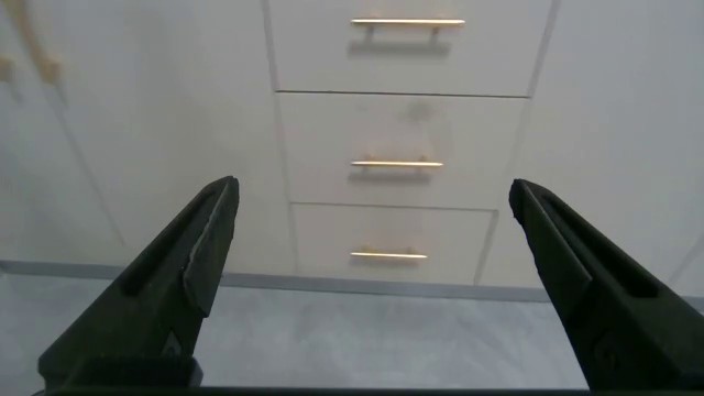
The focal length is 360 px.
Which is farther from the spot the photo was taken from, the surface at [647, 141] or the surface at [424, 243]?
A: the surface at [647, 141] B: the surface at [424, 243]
B

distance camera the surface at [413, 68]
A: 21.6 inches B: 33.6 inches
A

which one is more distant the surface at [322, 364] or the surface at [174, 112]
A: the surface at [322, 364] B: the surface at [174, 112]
A

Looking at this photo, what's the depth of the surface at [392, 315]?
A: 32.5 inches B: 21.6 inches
A

